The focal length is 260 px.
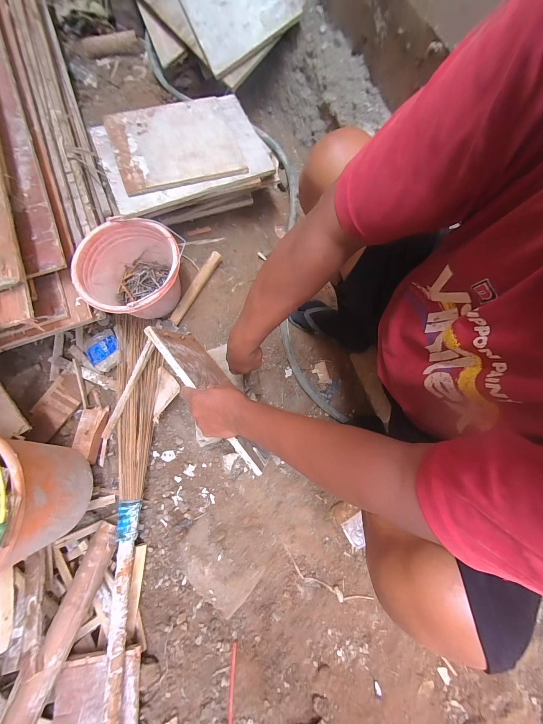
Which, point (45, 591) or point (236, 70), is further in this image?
point (236, 70)

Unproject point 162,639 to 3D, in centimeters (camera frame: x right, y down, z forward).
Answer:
(-26.5, 67.4, 63.2)

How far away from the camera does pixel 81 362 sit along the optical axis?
75.8 centimetres

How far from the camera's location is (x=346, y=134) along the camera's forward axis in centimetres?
35.5

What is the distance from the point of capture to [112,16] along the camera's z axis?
113.7 cm

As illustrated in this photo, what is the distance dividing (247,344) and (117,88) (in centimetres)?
138.5

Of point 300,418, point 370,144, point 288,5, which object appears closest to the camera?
point 370,144

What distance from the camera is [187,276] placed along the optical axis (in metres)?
0.804

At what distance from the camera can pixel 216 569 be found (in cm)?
62.6

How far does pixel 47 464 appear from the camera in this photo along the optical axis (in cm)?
53.8

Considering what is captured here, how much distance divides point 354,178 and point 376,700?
1014 millimetres

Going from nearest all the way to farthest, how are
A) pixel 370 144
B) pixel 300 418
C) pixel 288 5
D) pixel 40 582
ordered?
pixel 370 144, pixel 300 418, pixel 40 582, pixel 288 5

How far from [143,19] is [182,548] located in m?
1.843

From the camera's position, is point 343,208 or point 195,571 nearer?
point 343,208

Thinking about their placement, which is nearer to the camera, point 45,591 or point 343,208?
point 343,208

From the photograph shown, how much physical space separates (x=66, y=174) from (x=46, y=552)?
100.3 centimetres

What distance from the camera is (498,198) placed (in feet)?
0.660

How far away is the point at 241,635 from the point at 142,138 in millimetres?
1274

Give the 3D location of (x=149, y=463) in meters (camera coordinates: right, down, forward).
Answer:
(-0.334, 0.278, 0.711)

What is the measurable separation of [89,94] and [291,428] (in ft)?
5.180

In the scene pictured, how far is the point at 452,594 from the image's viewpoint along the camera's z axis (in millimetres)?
220

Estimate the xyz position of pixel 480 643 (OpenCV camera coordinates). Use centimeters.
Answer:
(17.0, 22.9, 21.2)

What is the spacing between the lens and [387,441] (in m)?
0.280
